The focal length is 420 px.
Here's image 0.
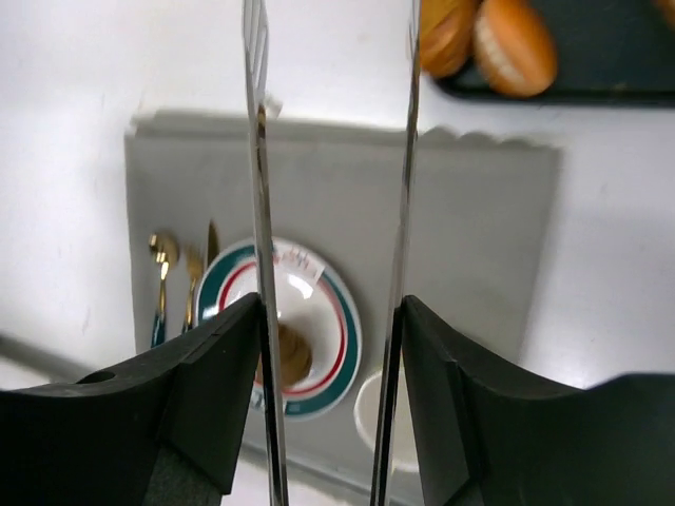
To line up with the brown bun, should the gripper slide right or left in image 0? right
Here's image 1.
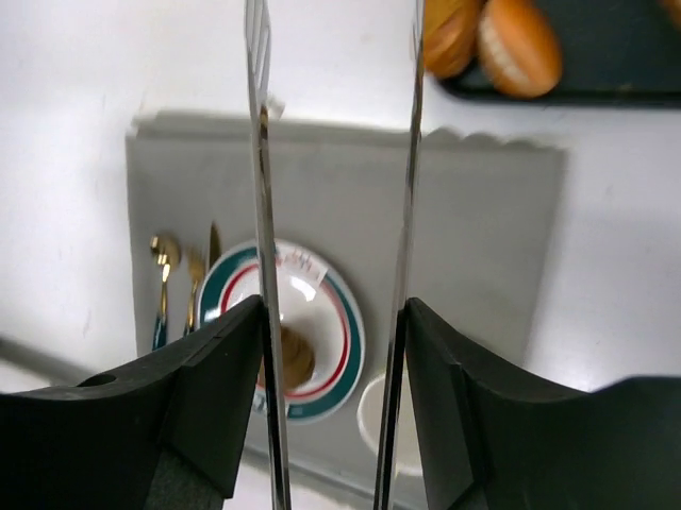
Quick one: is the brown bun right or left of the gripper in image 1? right
